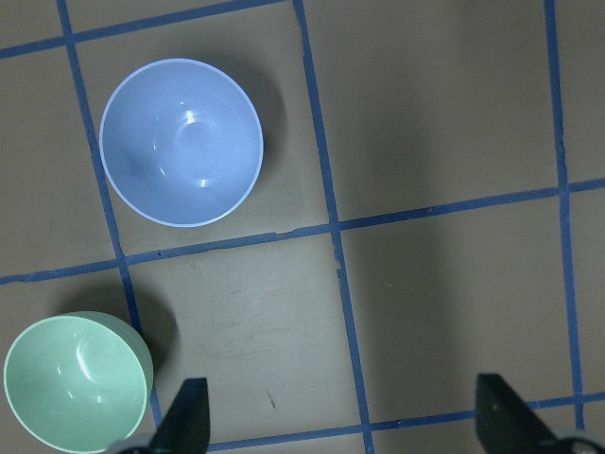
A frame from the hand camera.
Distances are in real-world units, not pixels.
Going straight from point <19, 263> to point <189, 395> covers 46.8 cm.
Looking through the camera, point <231, 116> is about 43.8 cm away.
Point <386, 187> sits 46.4 cm from the camera.
Point <474, 141> has a depth from the camera of 45.1 cm.
